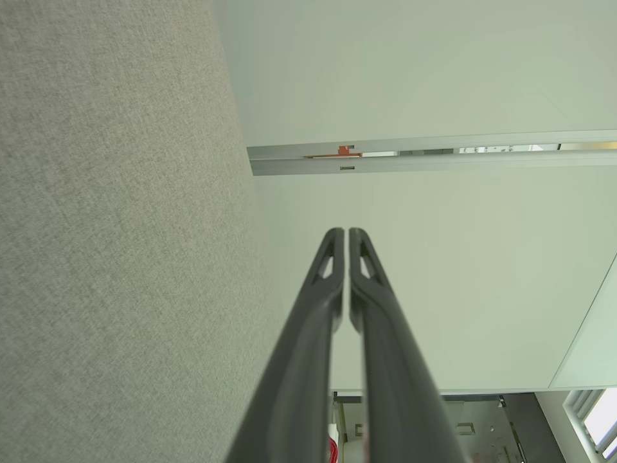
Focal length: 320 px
1. How far into the scene is point (301, 165), counting from the camera?
A: 161.2 centimeters
B: 75.2 centimeters
C: 345.7 centimeters
B
2. I'm trying to figure out if point (449, 283) or point (33, 418) is closer to the camera. Which?
A: point (449, 283)
B: point (33, 418)
B
3. From the camera, how far is point (214, 307)?
A: 30.5 centimeters
B: 20.9 centimeters
A
4. what's the real distance point (423, 188) to point (567, 224)
A: 8.3 centimeters
B: 17.9 centimeters
C: 38.4 centimeters
D: 3.9 centimeters
C
5. Is the camera more than 63 centimeters away from point (322, 224)?
A: Yes
B: No
A
